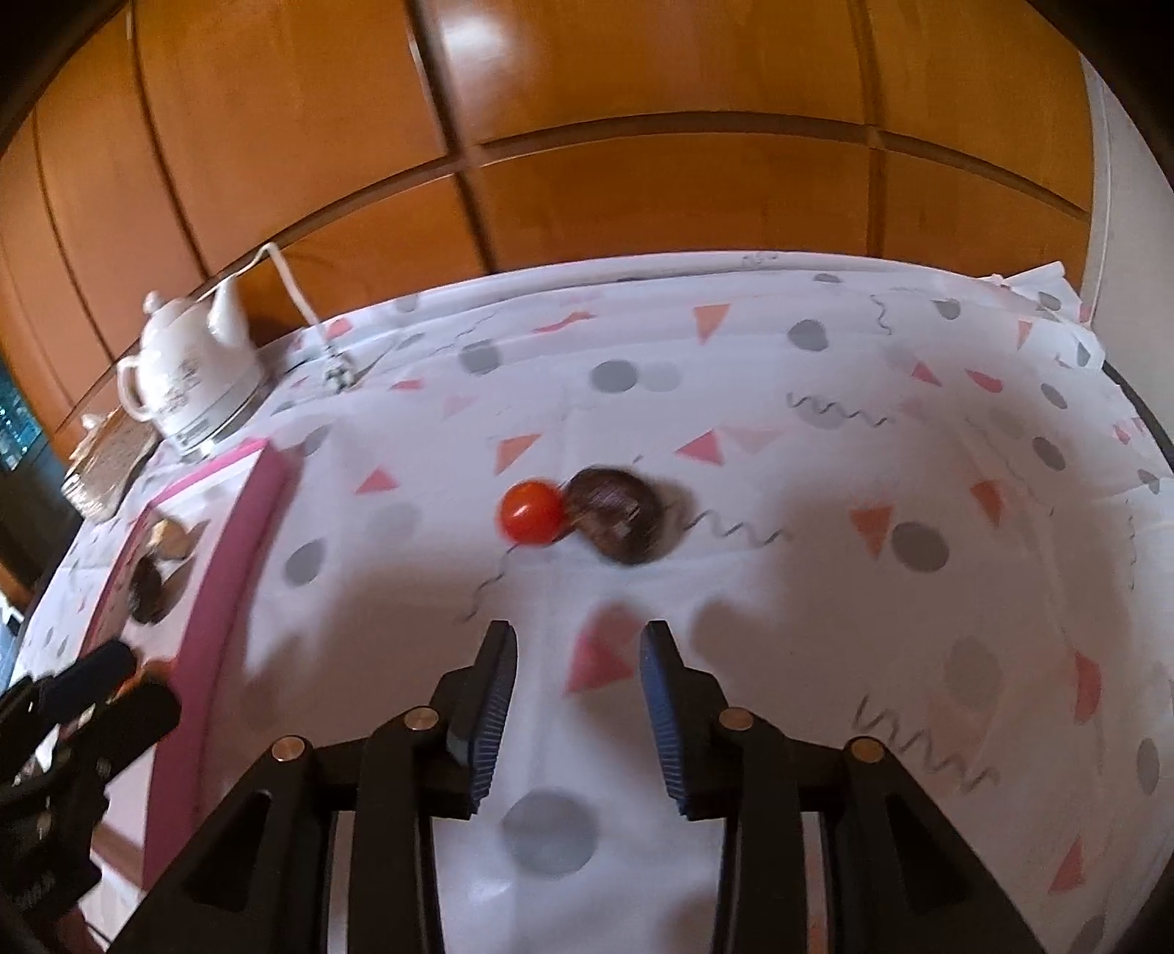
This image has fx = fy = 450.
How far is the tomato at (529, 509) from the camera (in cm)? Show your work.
Physical span: about 2.9 cm
Edge pixels: (521, 481), (539, 546)
Span in the image = sqrt((539 - 521)^2 + (546 - 481)^2) = 67 px
Depth = focal length * physical span / span in the image = 450 * 2.9 / 67 = 19.5 cm
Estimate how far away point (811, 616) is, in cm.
15.2
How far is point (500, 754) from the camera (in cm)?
13.7
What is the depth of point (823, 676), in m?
0.136
